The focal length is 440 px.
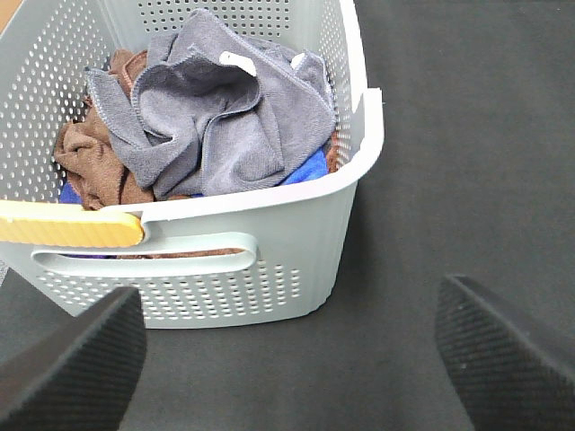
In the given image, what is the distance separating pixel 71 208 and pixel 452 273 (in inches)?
12.30

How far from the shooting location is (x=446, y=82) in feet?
1.786

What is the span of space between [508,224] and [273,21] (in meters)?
0.336

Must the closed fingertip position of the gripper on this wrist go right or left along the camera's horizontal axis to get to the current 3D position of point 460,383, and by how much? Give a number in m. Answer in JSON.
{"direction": "right", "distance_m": 0.042}

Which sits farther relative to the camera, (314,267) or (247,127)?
(247,127)

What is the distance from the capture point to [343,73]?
1.184 ft

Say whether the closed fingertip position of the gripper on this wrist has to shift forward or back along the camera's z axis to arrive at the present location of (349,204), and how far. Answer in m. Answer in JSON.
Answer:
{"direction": "forward", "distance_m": 0.126}

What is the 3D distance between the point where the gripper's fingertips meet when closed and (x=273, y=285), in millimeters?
181

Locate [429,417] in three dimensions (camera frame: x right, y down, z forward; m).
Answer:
(0.104, 0.160, 0.323)

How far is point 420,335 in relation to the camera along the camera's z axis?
35.9 cm

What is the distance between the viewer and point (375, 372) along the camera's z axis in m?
0.343

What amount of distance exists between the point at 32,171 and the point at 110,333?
30.9cm

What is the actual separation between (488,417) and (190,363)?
29.2cm

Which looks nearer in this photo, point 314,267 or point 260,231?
point 260,231

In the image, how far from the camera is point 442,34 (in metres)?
0.604

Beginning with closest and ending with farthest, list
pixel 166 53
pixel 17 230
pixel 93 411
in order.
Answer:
pixel 93 411
pixel 17 230
pixel 166 53

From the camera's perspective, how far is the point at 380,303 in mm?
376

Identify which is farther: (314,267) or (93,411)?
(314,267)

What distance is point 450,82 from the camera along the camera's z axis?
54.4 centimetres

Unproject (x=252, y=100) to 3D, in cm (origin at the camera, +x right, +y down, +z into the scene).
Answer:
(-3.0, -8.8, 40.7)

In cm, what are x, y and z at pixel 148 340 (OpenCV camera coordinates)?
(-11.1, 11.7, 36.1)

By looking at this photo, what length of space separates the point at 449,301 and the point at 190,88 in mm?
347

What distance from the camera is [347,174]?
0.703ft

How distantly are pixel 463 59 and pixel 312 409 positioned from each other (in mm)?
459

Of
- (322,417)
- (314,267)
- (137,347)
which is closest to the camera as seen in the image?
(137,347)

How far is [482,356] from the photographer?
9.7 cm

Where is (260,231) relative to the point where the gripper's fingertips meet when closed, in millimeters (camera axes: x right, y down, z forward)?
(-13, -13, 112)
